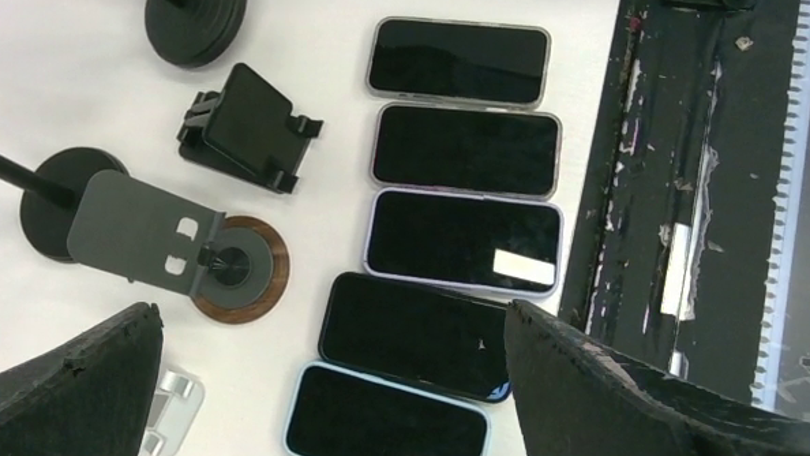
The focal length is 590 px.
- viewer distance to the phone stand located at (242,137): 18.1in
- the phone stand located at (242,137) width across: 4.2in
